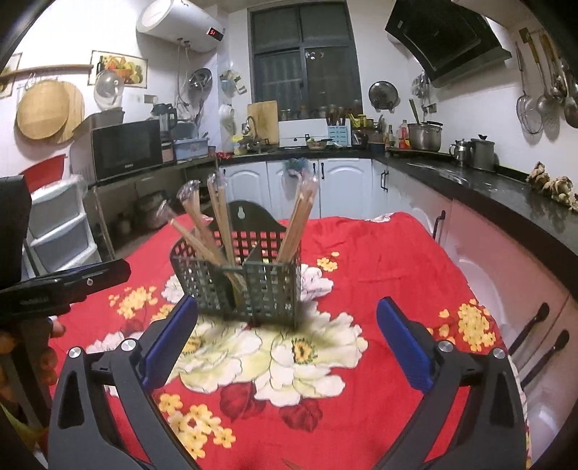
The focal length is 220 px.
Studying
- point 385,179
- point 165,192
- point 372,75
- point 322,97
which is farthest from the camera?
point 322,97

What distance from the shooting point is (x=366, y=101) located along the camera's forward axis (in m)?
1.771

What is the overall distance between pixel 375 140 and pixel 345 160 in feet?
1.815

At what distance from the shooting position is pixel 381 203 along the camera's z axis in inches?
51.72

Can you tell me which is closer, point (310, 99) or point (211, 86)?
point (211, 86)

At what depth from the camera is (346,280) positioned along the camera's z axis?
14.53 inches

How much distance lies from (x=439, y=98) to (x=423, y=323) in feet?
5.760

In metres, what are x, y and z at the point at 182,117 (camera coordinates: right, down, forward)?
(-0.974, -1.113, 1.685)

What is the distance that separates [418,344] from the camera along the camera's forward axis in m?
0.068

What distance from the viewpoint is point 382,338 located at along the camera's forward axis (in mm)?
243

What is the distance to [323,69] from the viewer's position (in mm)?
1820

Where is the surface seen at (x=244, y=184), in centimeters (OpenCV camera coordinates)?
(-35.7, -43.7, 179.9)

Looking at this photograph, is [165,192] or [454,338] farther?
[165,192]

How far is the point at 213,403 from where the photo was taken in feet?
0.592

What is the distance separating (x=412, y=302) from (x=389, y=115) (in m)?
2.104

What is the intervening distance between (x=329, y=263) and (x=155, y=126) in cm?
110.2

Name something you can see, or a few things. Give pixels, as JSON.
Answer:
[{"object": "water heater", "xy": [179, 25]}]

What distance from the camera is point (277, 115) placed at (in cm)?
202.5
